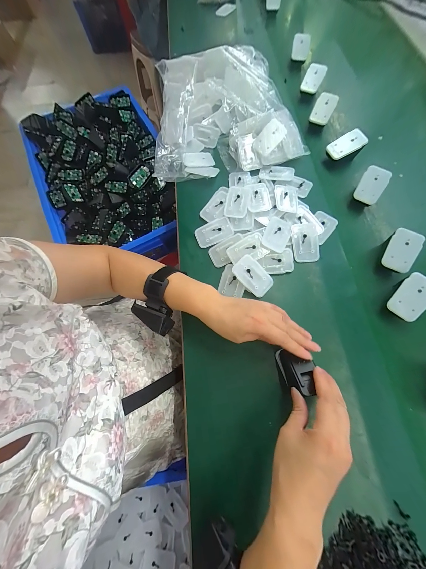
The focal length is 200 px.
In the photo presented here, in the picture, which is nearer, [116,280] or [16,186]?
[116,280]

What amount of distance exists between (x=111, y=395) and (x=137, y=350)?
107mm

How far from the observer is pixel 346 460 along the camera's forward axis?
7.32 inches

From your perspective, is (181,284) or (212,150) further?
(212,150)

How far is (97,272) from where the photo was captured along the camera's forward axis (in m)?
0.284

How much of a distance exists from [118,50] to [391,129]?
1.506 meters

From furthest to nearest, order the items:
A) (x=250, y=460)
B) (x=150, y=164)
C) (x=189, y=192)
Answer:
(x=150, y=164) > (x=189, y=192) > (x=250, y=460)

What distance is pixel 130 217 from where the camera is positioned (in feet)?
1.911

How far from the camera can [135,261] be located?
309 mm

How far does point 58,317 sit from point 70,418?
0.329 ft

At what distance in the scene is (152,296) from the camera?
291mm

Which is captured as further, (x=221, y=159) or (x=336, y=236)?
(x=221, y=159)

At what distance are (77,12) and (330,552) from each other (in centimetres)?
226.0

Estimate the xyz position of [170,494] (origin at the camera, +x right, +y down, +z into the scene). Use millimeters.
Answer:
(-101, 496, 469)

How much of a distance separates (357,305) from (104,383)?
0.382 m

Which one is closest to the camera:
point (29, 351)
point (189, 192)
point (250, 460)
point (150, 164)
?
point (29, 351)

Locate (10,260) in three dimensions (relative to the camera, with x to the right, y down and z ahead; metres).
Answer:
(-0.197, -0.023, 0.193)

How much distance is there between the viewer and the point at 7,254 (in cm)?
19.5

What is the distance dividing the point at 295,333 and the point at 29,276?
1.046 feet

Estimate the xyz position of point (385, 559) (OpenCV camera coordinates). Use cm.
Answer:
(19.2, 30.6, 22.1)

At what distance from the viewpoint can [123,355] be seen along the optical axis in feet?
1.045

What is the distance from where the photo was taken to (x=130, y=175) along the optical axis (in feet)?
1.804

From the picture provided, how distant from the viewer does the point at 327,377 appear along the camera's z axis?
0.245 meters
